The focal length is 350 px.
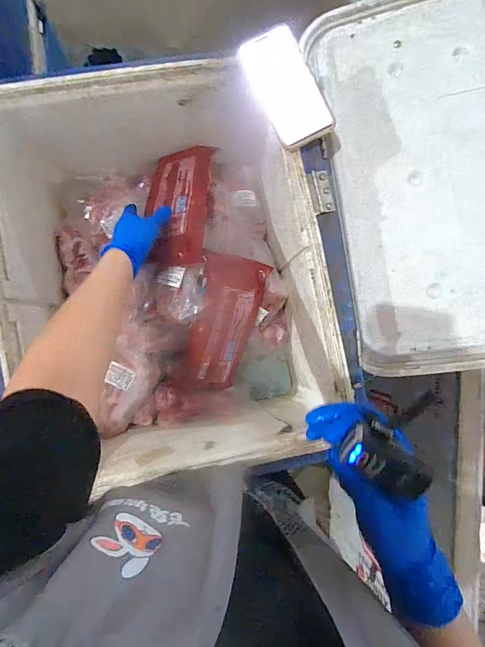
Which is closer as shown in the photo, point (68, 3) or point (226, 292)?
point (226, 292)

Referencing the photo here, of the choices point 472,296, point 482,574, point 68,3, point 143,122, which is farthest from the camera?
point 68,3

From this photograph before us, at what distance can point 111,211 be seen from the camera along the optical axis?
694 mm

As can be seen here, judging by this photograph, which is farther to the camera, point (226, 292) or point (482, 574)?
point (482, 574)

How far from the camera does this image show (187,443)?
1.839 feet

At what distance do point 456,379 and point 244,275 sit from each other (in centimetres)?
49.9

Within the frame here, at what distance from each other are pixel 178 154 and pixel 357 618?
0.722 metres

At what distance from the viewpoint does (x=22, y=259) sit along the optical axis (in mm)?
535

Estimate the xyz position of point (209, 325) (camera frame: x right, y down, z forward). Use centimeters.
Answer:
(-6.2, 0.4, 62.7)

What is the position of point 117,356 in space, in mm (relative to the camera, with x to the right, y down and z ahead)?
(-234, 63, 643)

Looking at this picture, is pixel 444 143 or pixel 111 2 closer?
pixel 444 143

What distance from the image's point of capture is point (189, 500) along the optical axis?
0.307m

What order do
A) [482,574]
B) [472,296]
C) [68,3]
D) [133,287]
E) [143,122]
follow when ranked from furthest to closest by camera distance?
[68,3]
[482,574]
[143,122]
[133,287]
[472,296]

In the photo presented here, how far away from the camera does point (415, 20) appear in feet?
1.914

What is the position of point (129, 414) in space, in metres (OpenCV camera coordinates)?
(-0.223, 0.177, 0.673)

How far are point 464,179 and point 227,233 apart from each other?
15.96 inches

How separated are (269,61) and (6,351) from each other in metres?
0.563

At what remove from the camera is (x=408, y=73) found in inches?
23.26

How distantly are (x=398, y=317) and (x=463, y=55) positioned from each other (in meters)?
0.441

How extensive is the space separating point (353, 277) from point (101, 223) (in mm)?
490

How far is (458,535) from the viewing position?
698 mm

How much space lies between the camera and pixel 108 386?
63.9 centimetres

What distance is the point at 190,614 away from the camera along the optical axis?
0.609ft
